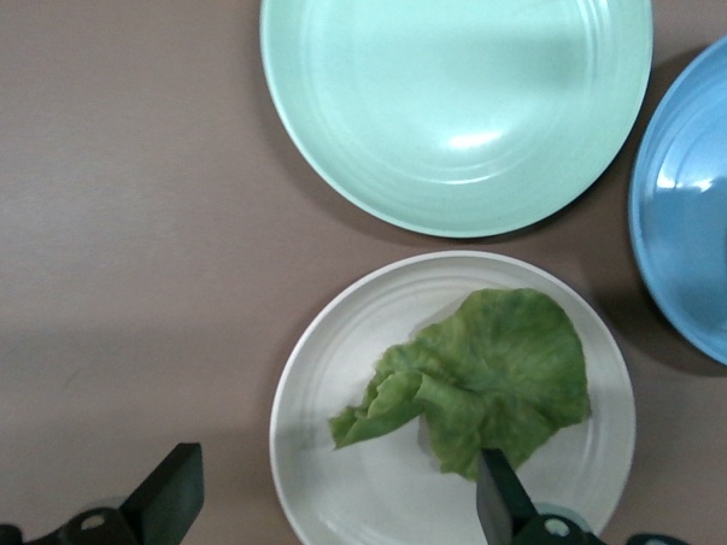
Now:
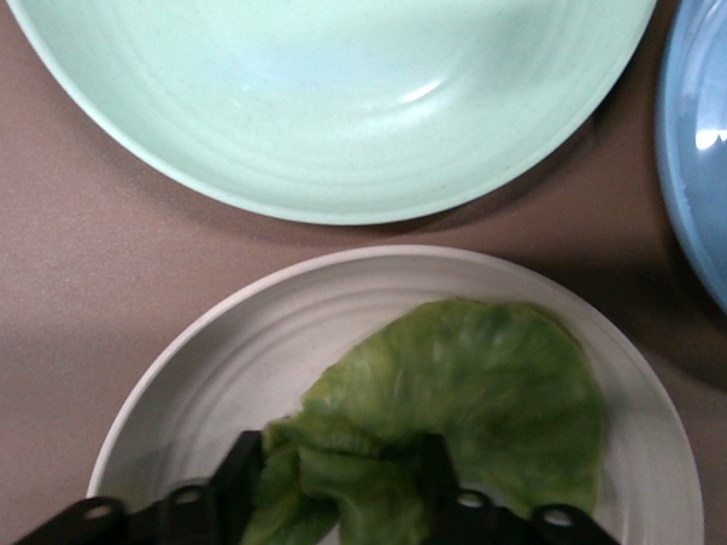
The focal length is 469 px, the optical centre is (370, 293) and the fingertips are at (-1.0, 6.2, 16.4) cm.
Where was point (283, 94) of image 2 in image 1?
[406, 153]
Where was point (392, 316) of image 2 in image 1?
[459, 294]
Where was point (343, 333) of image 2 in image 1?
[427, 301]
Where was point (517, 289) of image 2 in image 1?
[538, 284]
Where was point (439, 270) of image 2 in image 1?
[492, 268]
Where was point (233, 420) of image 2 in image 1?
[355, 348]
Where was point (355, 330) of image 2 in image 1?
[435, 301]
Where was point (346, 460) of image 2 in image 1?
[436, 381]
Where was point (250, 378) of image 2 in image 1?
[368, 323]
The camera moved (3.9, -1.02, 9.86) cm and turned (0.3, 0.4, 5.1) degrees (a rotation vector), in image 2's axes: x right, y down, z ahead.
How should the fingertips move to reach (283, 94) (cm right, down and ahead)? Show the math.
Same point in image 1: (406, 153)
Lens distortion: small
Corrected for the turn = (406, 153) rotated by (-0.3, -0.4, -5.1) degrees = (390, 153)
Parallax in x = 390 - 283 = 107 px
Pixels from centre = 390 - 370 = 20 px
Depth = (focal length × move right - pixels from centre × move ahead) / parallax = (469 × 3.9 - 20 × 9.86) / 107 = (1829.1 - 197.2) / 107 = 1631.9 / 107 = 15.3 cm
Right of the camera = (x - centre x) × depth / focal length = (283 - 370) × 15.3 / 469 = -2.8 cm
Down from the camera = (y - centre y) × depth / focal length = (94 - 293) × 15.3 / 469 = -6.5 cm
Offset = (right, down, depth) - fingertips = (-2.8, -6.5, 15.3) - (-1.0, 6.2, 16.4) = (-1.8, -12.7, -1.1) cm
Between the fingers? no
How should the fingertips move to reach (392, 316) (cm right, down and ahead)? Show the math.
Same point in image 1: (459, 294)
Lens distortion: small
Corrected for the turn = (459, 294) rotated by (-0.3, -0.4, -5.1) degrees = (455, 289)
Parallax in x = 455 - 392 = 63 px
Pixels from centre = 455 - 370 = 85 px
Depth = (focal length × move right - pixels from centre × move ahead) / parallax = (469 × 3.9 - 85 × 9.86) / 63 = (1829.1 - 838.1) / 63 = 991 / 63 = 15.7 cm
Right of the camera = (x - centre x) × depth / focal length = (392 - 370) × 15.7 / 469 = 0.7 cm
Down from the camera = (y - centre y) × depth / focal length = (316 - 293) × 15.7 / 469 = 0.8 cm
Offset = (right, down, depth) - fingertips = (0.7, 0.8, 15.7) - (-1.0, 6.2, 16.4) = (1.7, -5.4, -0.7) cm
Between the fingers? no
